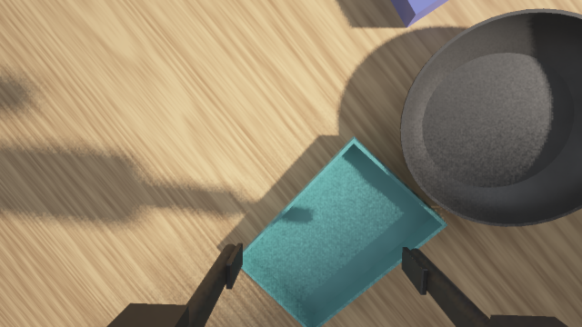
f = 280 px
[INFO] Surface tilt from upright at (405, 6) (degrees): 0
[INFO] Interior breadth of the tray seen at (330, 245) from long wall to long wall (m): 0.065
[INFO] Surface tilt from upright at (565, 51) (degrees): 49
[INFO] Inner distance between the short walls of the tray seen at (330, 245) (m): 0.106
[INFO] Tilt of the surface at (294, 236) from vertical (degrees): 90
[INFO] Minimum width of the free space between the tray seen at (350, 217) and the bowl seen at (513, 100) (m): 0.006
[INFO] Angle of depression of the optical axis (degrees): 73
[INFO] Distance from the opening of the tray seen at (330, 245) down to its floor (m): 0.015
